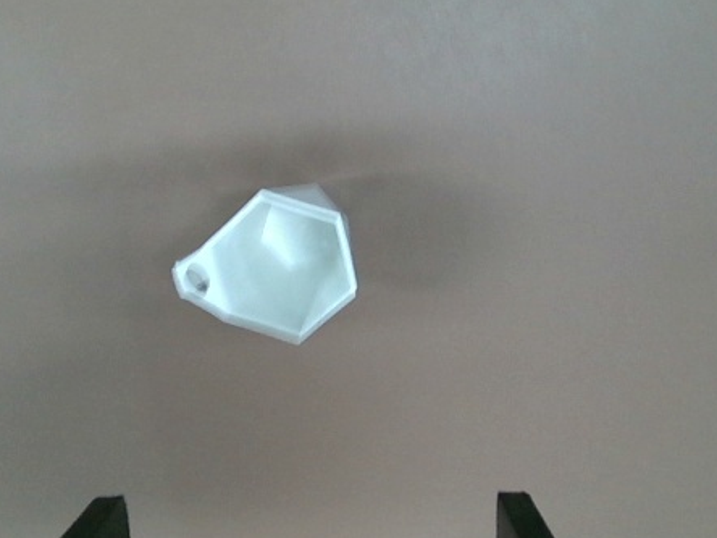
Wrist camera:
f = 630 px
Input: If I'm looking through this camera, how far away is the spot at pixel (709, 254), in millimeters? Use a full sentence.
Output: Relative to the camera, the spot at pixel (709, 254) sits at a depth of 431 mm.
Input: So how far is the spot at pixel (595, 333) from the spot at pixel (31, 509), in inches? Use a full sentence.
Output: The distance of the spot at pixel (595, 333) from the spot at pixel (31, 509) is about 18.7 in.
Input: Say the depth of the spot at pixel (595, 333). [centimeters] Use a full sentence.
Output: The distance from the camera to the spot at pixel (595, 333) is 45.1 cm.
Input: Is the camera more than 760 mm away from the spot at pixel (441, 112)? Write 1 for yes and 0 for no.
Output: 0
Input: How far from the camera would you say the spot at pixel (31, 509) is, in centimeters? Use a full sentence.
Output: Measured from the camera, the spot at pixel (31, 509) is 51.6 cm away.
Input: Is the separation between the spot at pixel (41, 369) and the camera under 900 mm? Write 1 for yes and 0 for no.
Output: 1
